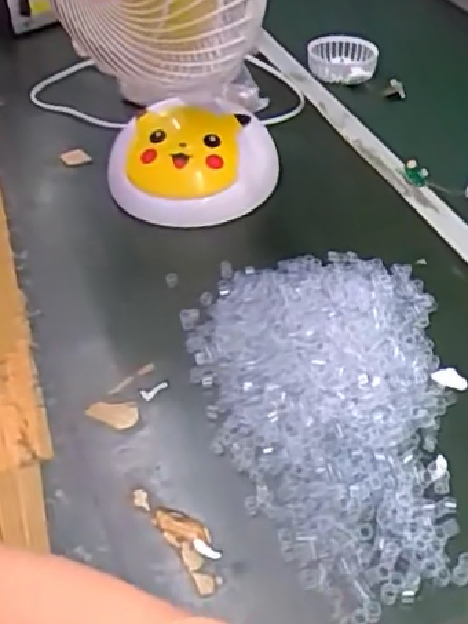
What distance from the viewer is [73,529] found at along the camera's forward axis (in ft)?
1.528

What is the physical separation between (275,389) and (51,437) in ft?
0.489

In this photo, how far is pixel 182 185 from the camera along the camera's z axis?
2.178 feet

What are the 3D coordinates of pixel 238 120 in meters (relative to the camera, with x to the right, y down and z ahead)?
(0.004, -0.174, 0.691)

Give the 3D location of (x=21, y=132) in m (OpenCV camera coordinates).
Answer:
(-0.227, -0.192, 0.828)

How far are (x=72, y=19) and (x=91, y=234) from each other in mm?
191

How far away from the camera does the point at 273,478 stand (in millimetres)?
479

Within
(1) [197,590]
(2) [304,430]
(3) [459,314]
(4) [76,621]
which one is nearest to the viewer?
(4) [76,621]

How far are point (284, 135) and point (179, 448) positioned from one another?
39.0cm

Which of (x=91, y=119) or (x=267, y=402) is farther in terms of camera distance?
(x=91, y=119)

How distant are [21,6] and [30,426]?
654 millimetres

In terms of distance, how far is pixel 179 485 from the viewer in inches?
18.99

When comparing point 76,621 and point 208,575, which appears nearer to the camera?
point 76,621

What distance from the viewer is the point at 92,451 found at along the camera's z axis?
50.4 cm

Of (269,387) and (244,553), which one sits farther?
(269,387)

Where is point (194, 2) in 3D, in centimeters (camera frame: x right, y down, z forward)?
(-2.7, -20.9, 50.9)

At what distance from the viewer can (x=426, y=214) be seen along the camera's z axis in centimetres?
70.6

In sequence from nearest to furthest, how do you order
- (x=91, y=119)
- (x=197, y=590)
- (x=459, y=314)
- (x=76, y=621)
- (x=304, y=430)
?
(x=76, y=621) < (x=197, y=590) < (x=304, y=430) < (x=459, y=314) < (x=91, y=119)

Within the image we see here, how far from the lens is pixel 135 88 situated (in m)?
0.813

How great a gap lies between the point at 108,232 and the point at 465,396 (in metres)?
0.347

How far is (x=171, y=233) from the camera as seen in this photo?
681mm

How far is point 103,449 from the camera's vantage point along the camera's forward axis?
0.504 metres

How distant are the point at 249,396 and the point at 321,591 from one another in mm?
139
